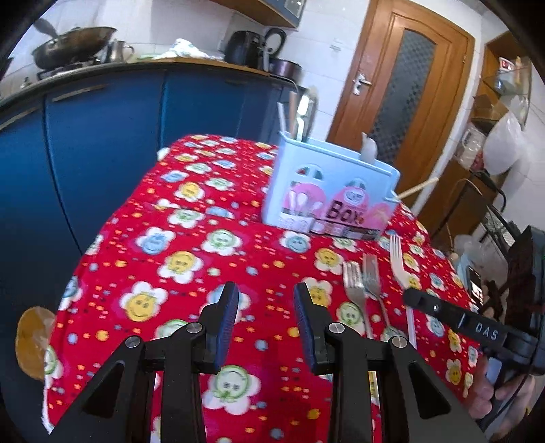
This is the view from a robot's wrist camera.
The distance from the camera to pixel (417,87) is 36 in.
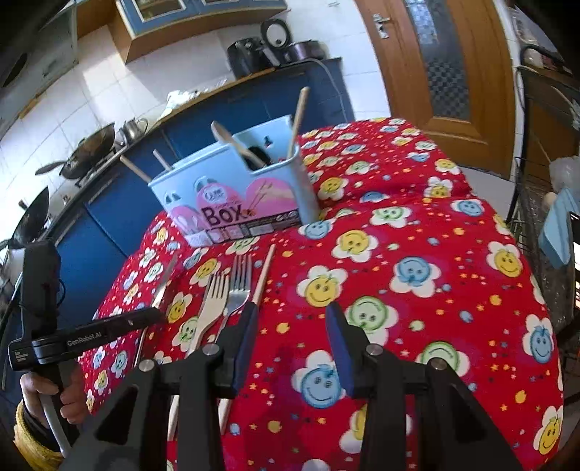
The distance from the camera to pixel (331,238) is 8 in.
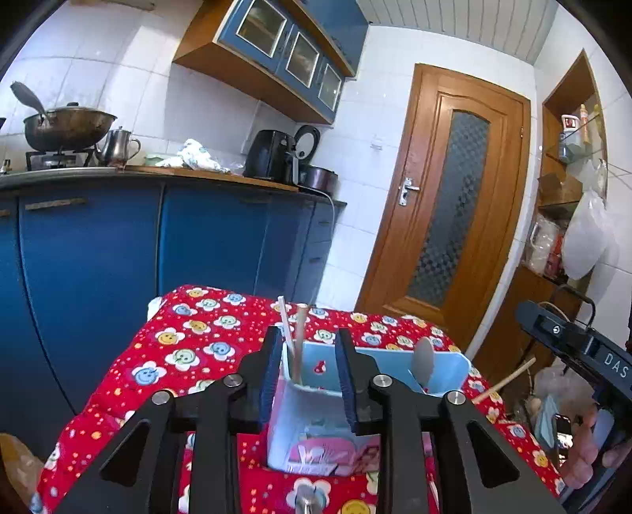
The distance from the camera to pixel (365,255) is 62 in.
